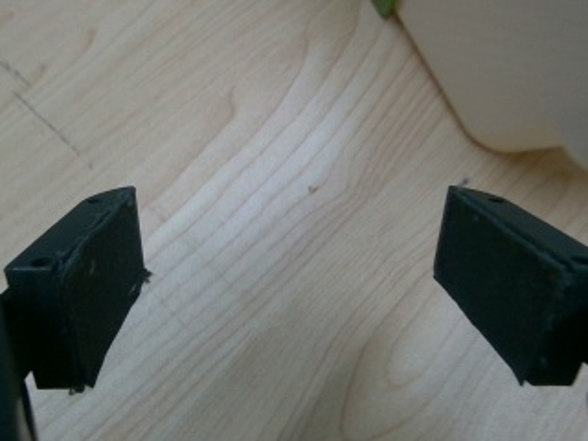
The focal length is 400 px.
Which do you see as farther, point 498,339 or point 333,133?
point 333,133

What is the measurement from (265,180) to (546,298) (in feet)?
0.374

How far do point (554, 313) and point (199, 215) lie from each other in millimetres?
124

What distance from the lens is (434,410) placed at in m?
0.128

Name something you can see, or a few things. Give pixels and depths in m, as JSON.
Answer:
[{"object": "tray", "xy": [517, 74], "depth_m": 0.137}]

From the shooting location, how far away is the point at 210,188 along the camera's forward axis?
167 millimetres

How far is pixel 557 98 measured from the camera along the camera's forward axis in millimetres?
124

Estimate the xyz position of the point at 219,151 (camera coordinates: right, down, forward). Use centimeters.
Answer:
(-3.3, -3.1, 17.5)

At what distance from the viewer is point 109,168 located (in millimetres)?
174

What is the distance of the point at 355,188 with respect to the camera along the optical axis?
0.164 metres

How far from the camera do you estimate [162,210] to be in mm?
163

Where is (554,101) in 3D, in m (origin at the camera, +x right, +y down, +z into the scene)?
(0.078, -0.036, 0.125)

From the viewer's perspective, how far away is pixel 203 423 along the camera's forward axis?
128 mm

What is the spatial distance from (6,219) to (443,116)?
0.643 feet

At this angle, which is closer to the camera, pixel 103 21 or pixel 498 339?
pixel 498 339

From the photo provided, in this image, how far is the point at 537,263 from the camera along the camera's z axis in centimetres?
7.4

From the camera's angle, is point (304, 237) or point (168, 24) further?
point (168, 24)

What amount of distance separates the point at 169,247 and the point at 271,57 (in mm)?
108
